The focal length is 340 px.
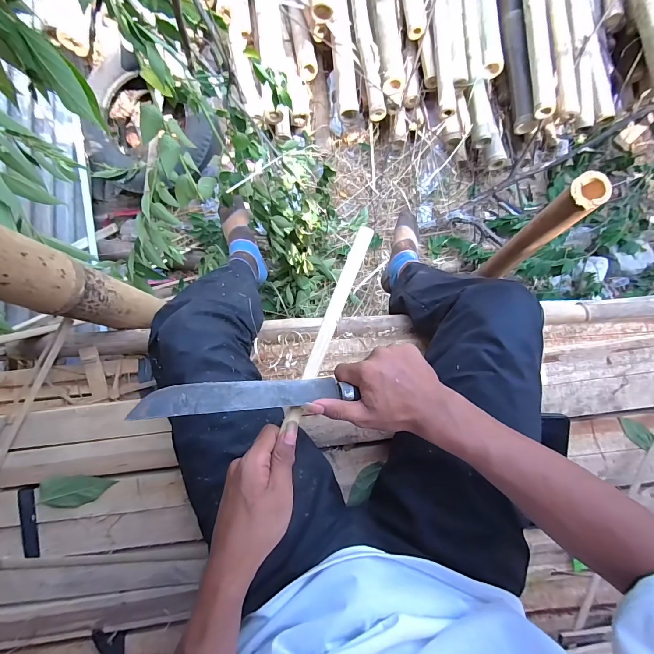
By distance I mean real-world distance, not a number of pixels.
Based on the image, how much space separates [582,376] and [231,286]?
571 millimetres

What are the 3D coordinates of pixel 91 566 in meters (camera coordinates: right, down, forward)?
(-0.347, 0.353, 0.488)

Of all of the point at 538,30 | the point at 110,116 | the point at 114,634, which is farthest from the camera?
the point at 110,116

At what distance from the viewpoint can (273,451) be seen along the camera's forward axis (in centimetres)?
31.8

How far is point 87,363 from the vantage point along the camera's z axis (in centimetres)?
56.2

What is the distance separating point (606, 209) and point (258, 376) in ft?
4.88

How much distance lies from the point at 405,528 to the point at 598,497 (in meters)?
0.20

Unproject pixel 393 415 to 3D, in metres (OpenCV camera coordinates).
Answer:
(0.065, 0.087, 0.326)

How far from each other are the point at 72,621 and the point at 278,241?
836 millimetres

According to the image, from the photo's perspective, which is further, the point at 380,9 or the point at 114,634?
the point at 380,9

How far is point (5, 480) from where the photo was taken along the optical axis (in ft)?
1.61

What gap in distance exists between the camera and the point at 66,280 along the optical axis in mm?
421

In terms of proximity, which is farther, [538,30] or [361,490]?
[538,30]

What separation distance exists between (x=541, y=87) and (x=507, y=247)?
1029mm

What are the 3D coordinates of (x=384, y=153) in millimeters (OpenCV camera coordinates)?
(229, -687, 1346)

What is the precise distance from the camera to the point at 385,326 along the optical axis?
2.028 feet

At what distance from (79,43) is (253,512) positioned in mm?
1596

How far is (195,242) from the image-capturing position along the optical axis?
1.31m

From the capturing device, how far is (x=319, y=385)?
341 millimetres

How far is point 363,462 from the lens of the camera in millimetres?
507

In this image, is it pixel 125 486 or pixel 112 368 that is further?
pixel 112 368

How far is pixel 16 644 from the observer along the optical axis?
0.47 metres

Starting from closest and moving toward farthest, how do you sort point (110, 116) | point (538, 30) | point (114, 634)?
point (114, 634) → point (538, 30) → point (110, 116)
